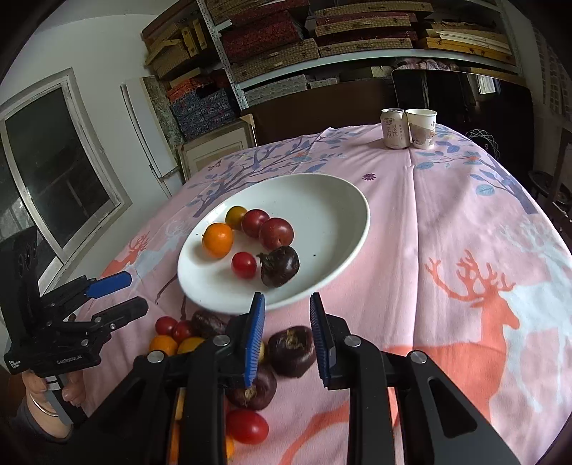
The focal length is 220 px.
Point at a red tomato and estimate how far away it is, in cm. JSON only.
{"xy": [243, 264], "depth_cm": 23.7}
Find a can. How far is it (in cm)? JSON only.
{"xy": [394, 118], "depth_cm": 38.0}
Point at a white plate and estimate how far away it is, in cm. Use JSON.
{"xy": [326, 210], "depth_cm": 30.2}
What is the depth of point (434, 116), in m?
0.329
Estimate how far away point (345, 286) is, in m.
0.210
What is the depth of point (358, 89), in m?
0.928
